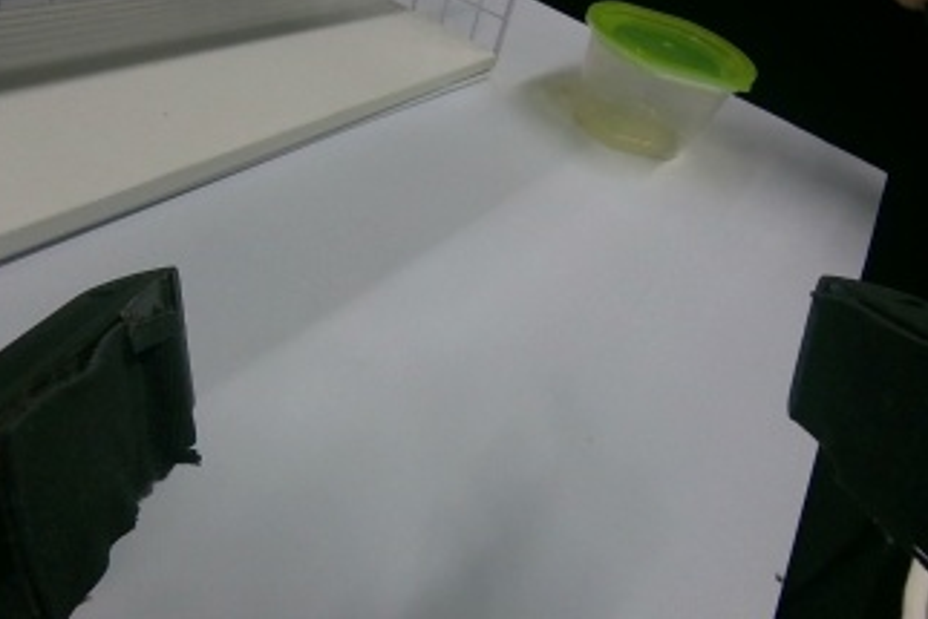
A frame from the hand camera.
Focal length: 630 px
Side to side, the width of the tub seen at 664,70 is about 0.081 m.
